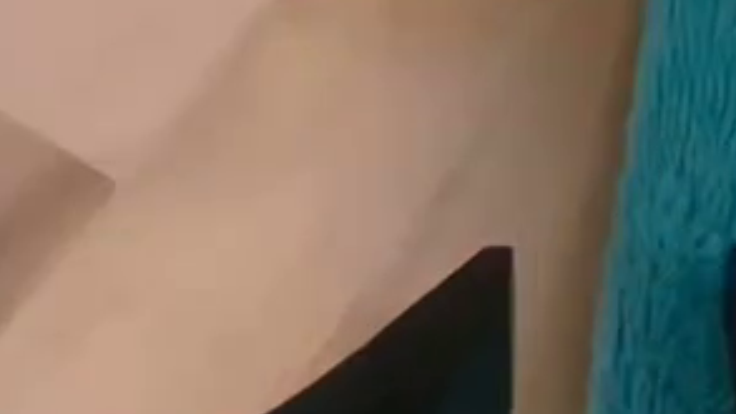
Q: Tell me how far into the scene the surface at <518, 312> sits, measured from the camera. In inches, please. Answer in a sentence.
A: The range from the camera to the surface at <518, 312> is 5.4 inches.
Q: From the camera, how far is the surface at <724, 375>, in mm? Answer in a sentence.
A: The depth of the surface at <724, 375> is 110 millimeters.
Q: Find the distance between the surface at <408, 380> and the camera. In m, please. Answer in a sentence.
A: Looking through the camera, the surface at <408, 380> is about 0.071 meters away.
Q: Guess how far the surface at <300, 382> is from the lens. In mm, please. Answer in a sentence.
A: From the viewpoint of this photo, the surface at <300, 382> is 129 millimeters away.
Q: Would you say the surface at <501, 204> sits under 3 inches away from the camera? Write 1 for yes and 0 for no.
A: 0
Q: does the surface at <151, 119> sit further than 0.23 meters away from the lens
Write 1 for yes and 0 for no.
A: 0
